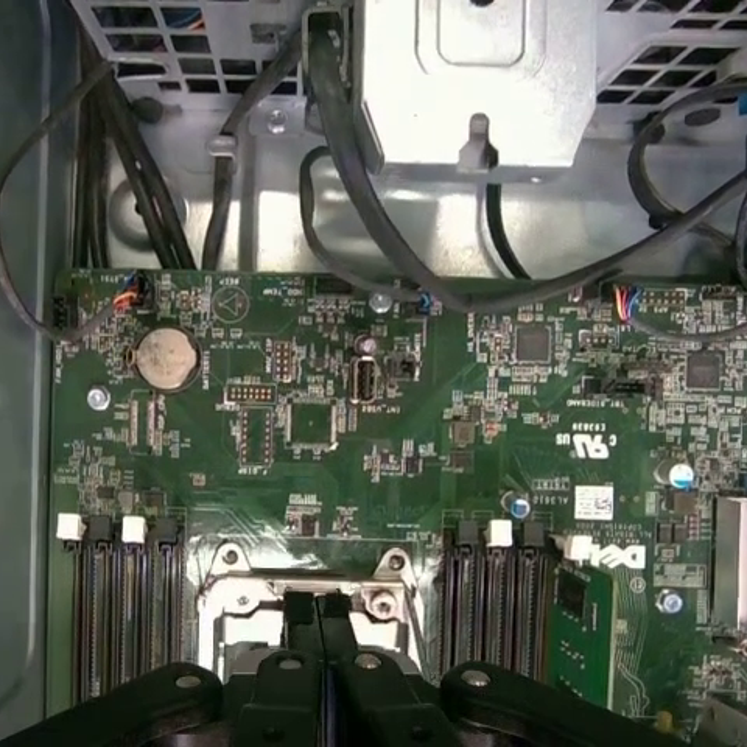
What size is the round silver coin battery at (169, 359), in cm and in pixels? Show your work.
Actual span ≈ 2.2 cm
Edges: (144, 334), (190, 380)
Span in the image = √((190 - 144)² + (380 - 334)²) = 65 px
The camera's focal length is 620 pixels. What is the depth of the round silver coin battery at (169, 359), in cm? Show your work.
Depth = focal length · actual span / span in the image = 620 · 2.2 / 65 = 21.0 cm
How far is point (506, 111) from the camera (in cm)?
12.6
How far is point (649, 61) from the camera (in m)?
0.184
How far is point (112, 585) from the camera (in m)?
0.207
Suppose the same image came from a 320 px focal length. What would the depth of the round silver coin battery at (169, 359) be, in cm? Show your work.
Depth = focal length · actual span / span in the image = 320 · 2.2 / 65 = 10.8 cm
